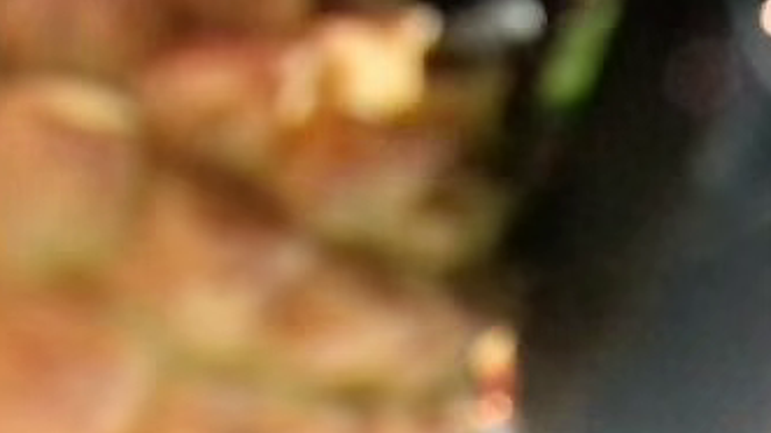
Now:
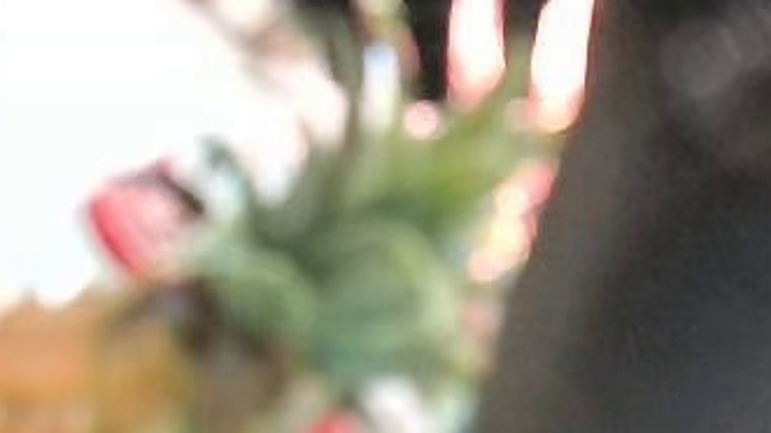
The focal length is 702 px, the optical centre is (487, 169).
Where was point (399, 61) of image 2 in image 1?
hidden
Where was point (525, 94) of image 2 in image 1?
out of view
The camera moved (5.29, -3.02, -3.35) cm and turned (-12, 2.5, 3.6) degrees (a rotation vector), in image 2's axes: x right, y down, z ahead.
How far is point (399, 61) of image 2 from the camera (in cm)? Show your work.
In image 1: hidden, so can't triangulate
Depth by eye ≈ 14.8 cm
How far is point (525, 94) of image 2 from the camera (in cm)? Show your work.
In image 1: out of view, so can't triangulate
Depth by eye ≈ 14.3 cm
